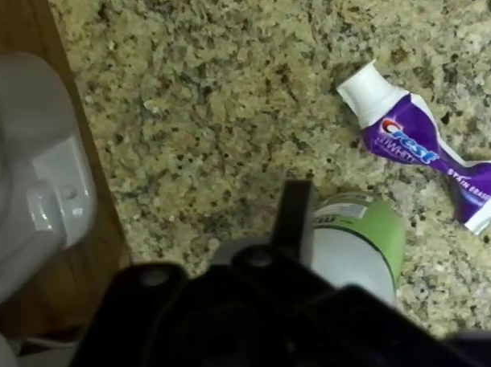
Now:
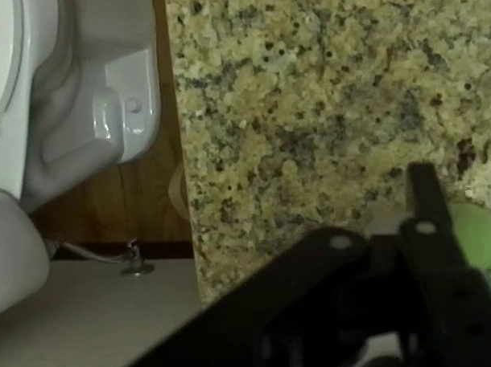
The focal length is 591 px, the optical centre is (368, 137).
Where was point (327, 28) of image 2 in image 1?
[220, 137]
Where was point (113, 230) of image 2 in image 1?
[70, 315]
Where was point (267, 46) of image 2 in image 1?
[179, 157]
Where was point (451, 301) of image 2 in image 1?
on the gripper
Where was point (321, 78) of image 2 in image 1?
[224, 173]
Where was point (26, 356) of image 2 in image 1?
out of view
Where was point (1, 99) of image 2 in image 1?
out of view
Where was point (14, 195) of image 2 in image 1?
out of view
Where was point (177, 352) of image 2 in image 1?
on the gripper
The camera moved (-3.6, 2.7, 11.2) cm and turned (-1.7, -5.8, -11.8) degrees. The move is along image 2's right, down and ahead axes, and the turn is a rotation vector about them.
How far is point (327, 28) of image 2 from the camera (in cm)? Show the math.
Same point in image 1: (220, 137)
Lens distortion: small
Corrected for the turn = (220, 137) rotated by (1.7, 5.8, 11.8) degrees = (287, 96)
Disparity in y = 96 - 28 = 68 px
Pixels from centre = 96 - 137 = -41 px
Depth = (focal length * move down - pixels from centre * move ahead) / disparity = (591 * 2.7 - (-41) * 11.2) / 68 = (1595.7 - (-459.2)) / 68 = 2054.9 / 68 = 30.2 cm
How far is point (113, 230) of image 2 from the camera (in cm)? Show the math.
Same point in image 1: (70, 315)
Lens distortion: small
Corrected for the turn = (70, 315) rotated by (1.7, 5.8, 11.8) degrees = (117, 233)
Disparity in x = 117 - 113 = 4 px, too small to triangulate
Estimated depth ~ 135.2 cm
